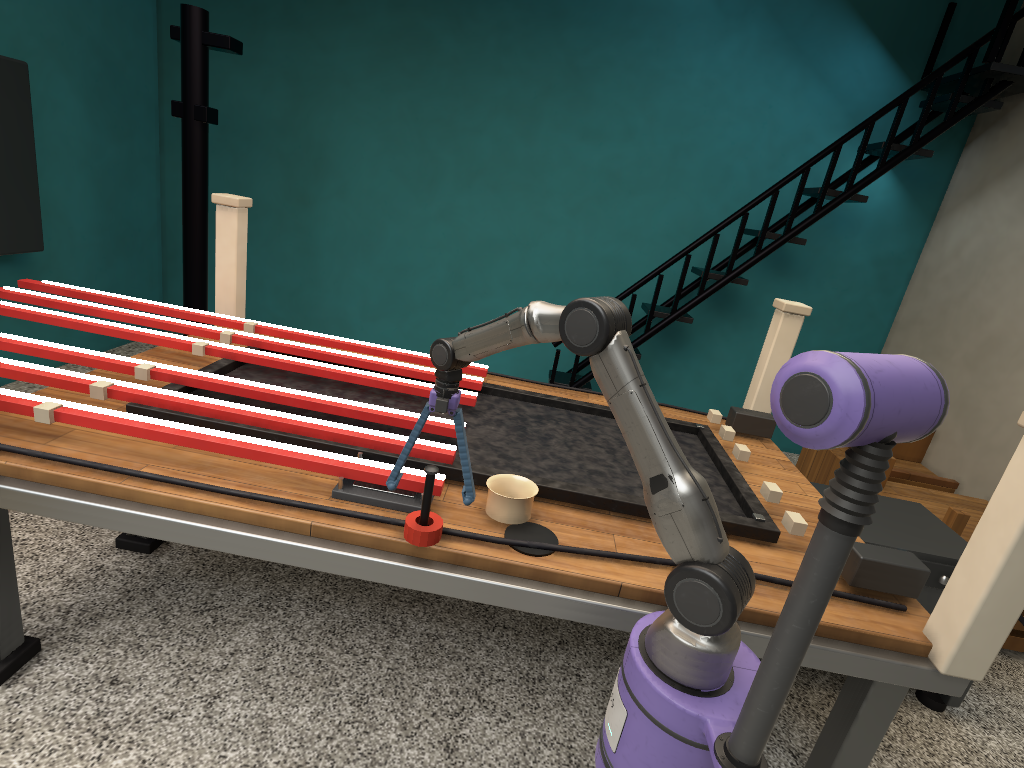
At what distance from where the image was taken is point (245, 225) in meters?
3.078

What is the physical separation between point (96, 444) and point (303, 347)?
3.484ft

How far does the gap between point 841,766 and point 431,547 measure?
4.943 feet

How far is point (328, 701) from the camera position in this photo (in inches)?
82.08

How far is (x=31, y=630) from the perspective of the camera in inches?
84.37

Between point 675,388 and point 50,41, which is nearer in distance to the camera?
point 50,41

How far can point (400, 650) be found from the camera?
93.15 inches

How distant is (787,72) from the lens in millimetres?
4468

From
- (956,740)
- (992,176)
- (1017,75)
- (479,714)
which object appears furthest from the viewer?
(992,176)

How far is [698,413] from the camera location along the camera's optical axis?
3.143 m

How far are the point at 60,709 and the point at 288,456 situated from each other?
1202 millimetres

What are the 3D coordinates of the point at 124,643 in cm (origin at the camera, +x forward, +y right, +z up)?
(216.2, -149.1, -99.8)

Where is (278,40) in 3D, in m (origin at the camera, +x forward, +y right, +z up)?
(4.652, -1.933, 2.843)

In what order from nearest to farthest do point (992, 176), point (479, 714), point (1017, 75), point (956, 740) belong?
point (479, 714)
point (956, 740)
point (1017, 75)
point (992, 176)

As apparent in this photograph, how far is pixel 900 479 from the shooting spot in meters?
3.980

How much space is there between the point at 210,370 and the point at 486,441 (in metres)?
1.198

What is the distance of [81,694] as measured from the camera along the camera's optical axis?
1943 millimetres

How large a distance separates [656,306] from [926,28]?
9.435 ft

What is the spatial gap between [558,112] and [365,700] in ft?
14.417

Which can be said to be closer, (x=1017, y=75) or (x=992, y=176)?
(x=1017, y=75)

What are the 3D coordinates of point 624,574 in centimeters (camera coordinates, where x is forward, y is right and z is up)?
(163.8, 32.8, -55.5)

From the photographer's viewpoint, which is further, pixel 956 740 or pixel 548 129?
pixel 548 129

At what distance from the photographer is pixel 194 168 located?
12.254 feet
